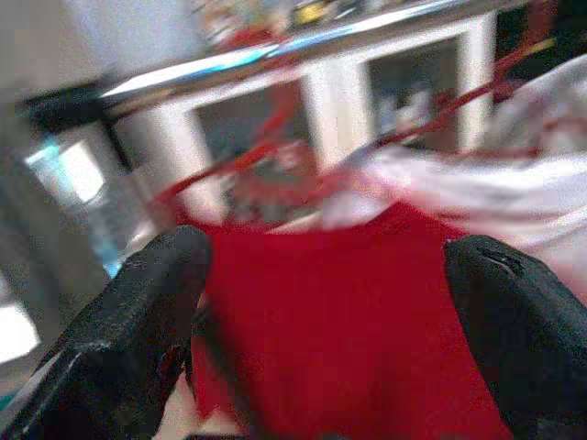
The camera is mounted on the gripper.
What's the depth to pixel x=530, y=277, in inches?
2.8 inches
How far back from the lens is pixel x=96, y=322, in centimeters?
6.2 centimeters
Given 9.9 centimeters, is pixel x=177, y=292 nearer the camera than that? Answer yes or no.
Yes
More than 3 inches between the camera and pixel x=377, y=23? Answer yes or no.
Yes
